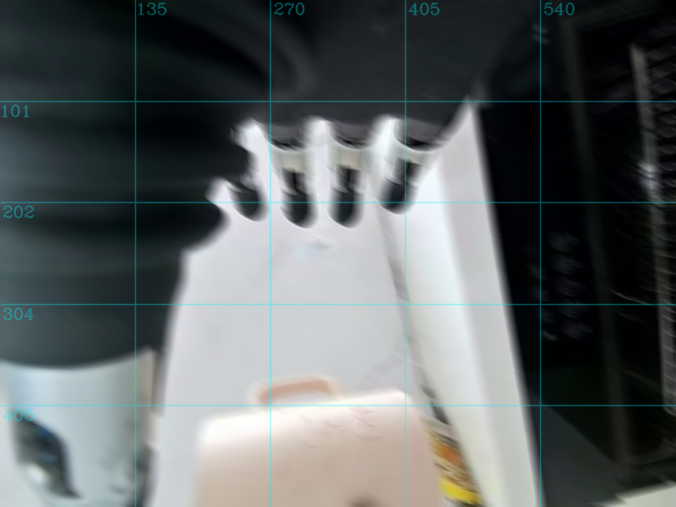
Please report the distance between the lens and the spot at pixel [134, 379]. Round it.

6 centimetres

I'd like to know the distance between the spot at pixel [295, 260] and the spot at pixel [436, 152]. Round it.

64 centimetres

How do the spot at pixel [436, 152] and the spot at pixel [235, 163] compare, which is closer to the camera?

The spot at pixel [235, 163]

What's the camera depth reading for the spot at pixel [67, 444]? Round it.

6 centimetres

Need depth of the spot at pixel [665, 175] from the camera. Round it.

36 centimetres

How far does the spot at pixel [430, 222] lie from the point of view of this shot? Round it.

40 centimetres

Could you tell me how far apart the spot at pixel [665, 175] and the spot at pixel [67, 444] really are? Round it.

53 centimetres

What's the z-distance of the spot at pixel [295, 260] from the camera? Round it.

93 centimetres

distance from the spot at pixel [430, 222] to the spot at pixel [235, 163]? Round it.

37 centimetres

